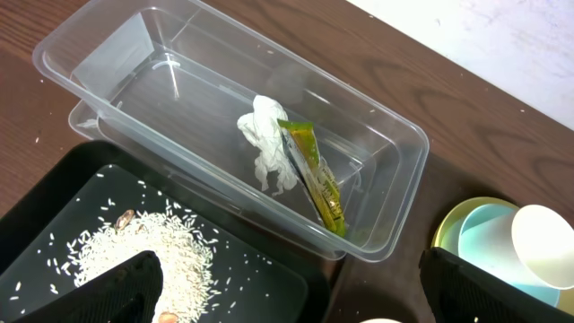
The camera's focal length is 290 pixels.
In which lateral direction, left or right, does the cup at x=517, y=246 sit relative to the gripper?
right

What distance along the pointing axis separates the jaws from the cup at x=517, y=246, in cm? Roughly is fine.
13 centimetres

Quick check: fingertips to the yellow plate at x=463, y=209, along the approach axis, how far, in cm? Roughly is fine.
21 centimetres

What side-to-side motion aligns the claw with the yellow plate at x=463, y=209, in cm? Roughly is fine.
right: 21 centimetres

